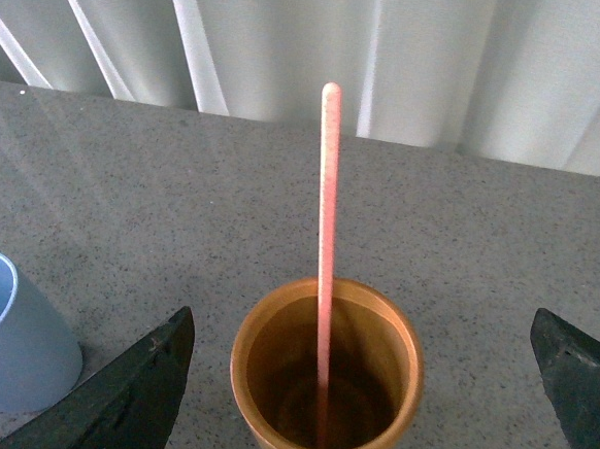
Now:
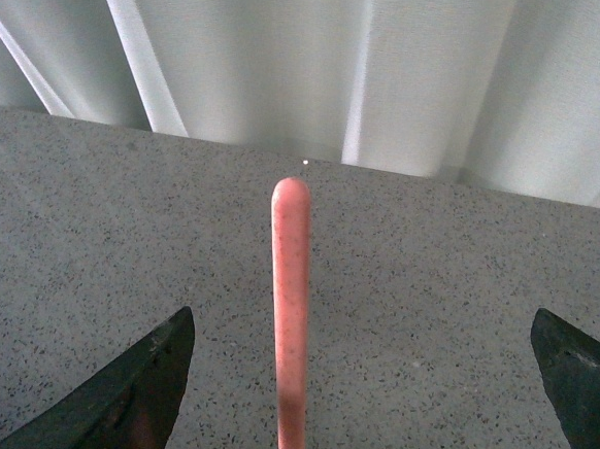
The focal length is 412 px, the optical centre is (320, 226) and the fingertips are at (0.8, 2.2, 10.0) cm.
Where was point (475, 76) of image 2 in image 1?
[468, 58]
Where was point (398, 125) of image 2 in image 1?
[403, 101]
